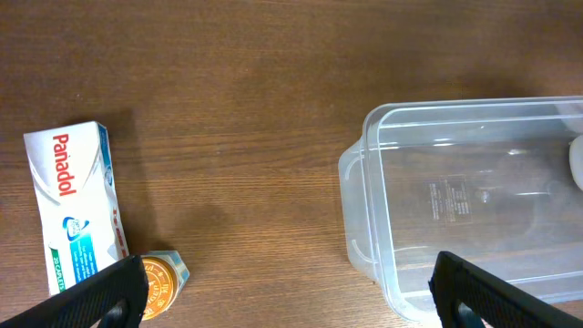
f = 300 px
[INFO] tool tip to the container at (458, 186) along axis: 0.19 m
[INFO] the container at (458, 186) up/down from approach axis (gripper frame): down by 0.08 m
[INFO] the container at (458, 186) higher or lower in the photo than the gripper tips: higher
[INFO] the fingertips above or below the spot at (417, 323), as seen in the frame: above
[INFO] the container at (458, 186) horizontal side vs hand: right
